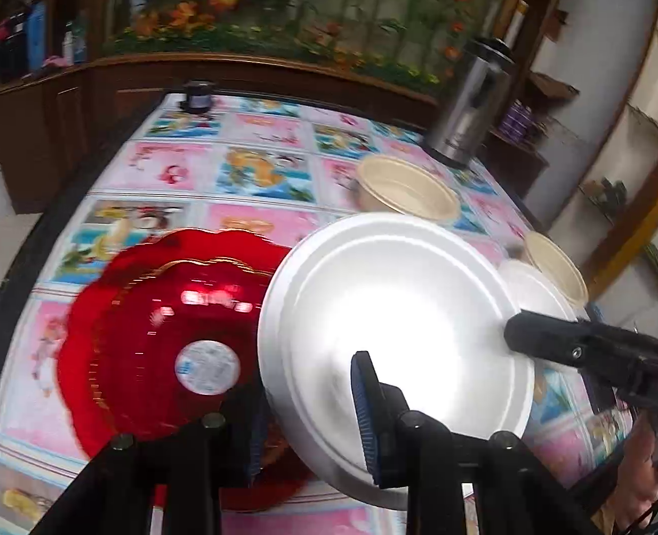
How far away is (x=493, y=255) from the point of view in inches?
16.68

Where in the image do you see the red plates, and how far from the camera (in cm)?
[164,333], 20.1 cm

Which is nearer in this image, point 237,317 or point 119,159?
point 237,317

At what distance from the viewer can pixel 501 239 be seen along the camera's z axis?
18.43 inches

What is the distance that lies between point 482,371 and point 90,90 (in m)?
1.599

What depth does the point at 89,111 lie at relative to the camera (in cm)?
95.9

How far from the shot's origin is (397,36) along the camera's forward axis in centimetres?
111.8

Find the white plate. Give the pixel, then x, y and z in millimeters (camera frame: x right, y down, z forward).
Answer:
(396, 322), at (37, 30, 164)

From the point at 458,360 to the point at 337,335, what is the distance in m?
0.072

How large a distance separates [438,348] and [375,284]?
5.2 cm

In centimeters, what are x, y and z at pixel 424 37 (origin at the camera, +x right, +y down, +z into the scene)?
(46.9, -110.4, 112.9)

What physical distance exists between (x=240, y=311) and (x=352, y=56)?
1351mm

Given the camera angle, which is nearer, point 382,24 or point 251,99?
point 251,99

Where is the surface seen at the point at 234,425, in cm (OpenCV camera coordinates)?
(-2.6, 4.4, 7.6)

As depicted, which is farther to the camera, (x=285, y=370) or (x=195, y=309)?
(x=195, y=309)

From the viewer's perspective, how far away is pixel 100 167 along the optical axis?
1.064 feet

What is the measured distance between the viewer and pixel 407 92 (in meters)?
1.259

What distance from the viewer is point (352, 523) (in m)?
0.150

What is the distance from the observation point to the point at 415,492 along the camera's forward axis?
0.169 ft
